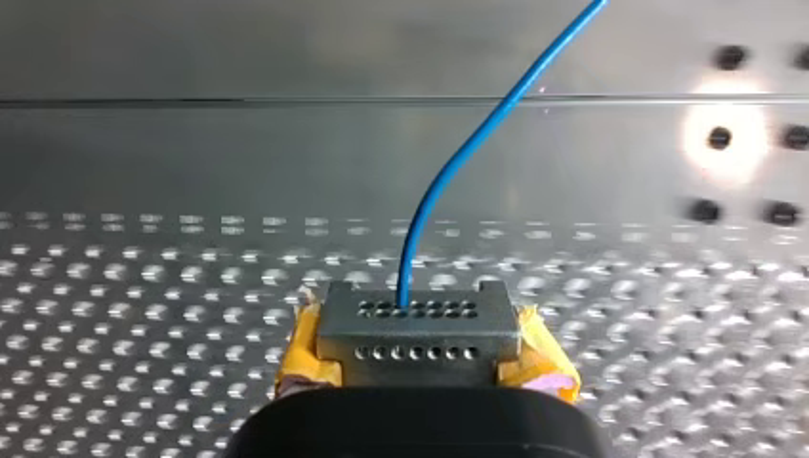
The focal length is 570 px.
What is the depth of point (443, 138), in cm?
24.5
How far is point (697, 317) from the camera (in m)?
0.25
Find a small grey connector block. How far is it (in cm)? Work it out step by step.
Pixel: (435, 344)
Opposite edges: (317, 333), (518, 333)
Size in the image = 518 − 317 = 201 px
True size ≈ 4.0 cm
Distance = focal length × true size / size in the image = 570 × 4.0 / 201 = 11.3 cm
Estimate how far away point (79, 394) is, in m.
0.30
